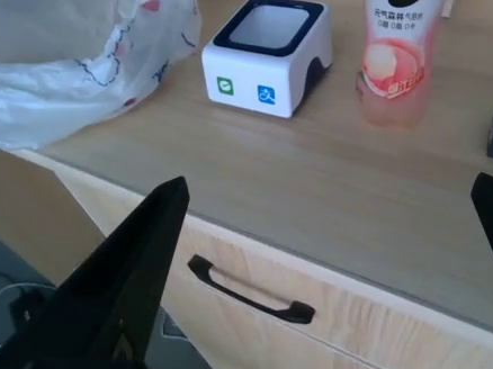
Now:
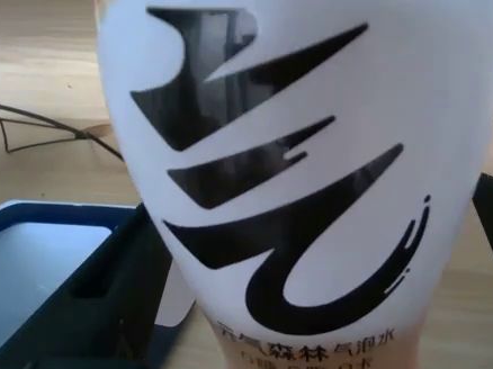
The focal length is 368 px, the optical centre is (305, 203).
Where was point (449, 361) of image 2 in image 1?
[451, 102]
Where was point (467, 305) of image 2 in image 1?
[471, 85]
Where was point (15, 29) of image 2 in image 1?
out of view
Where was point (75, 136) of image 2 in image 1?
out of view
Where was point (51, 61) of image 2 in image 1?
out of view
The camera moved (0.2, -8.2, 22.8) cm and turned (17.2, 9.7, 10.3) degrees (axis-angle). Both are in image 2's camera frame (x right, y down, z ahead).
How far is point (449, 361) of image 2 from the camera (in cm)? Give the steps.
Match in image 1: (451, 102)
Lens distortion: small
Corrected for the turn = (451, 102) rotated by (-17.2, -9.7, -10.3) degrees = (369, 200)
Parallax in y = 200 − 361 = -161 px
Pixels from centre = 200 − 203 = -3 px
Depth = (focal length × move down − pixels from centre × move ahead) ÷ parallax = (368 × (-8.2) − (-3) × 22.8) ÷ (-161) = (-3017.6 − (-68.4)) ÷ (-161) = -2949.2 ÷ (-161) = 18.3 cm
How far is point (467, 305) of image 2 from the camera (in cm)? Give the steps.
Match in image 1: (471, 85)
Lens distortion: small
Corrected for the turn = (471, 85) rotated by (-17.2, -9.7, -10.3) degrees = (382, 183)
Parallax in y = 183 − 305 = -122 px
Pixels from centre = 183 − 203 = -20 px
Depth = (focal length × move down − pixels from centre × move ahead) ÷ parallax = (368 × (-8.2) − (-20) × 22.8) ÷ (-122) = (-3017.6 − (-456)) ÷ (-122) = -2561.6 ÷ (-122) = 21.0 cm
